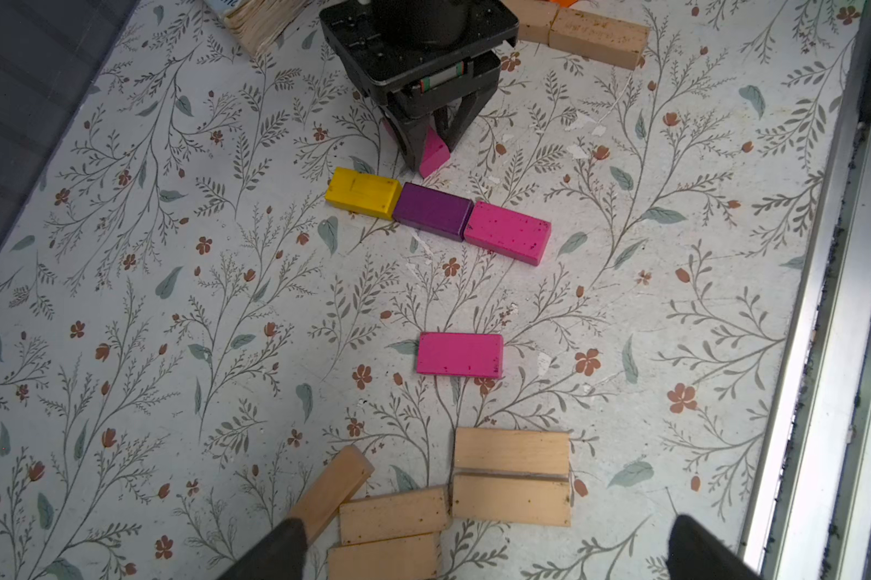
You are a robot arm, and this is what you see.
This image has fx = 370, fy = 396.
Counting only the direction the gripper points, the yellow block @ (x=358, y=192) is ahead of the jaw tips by 0.251 metres.
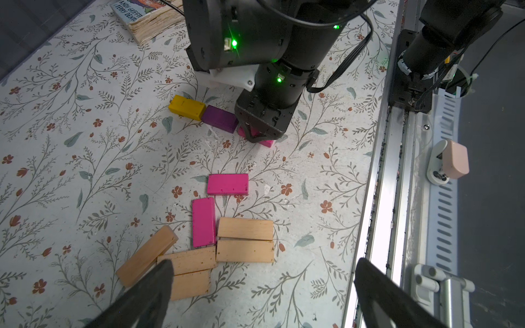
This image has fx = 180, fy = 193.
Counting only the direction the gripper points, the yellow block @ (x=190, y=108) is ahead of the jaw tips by 0.264 metres.
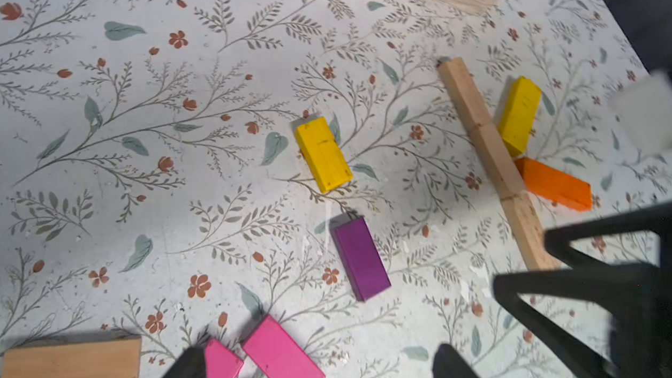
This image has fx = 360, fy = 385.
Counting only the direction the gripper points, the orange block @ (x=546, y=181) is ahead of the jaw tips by 0.265 metres.
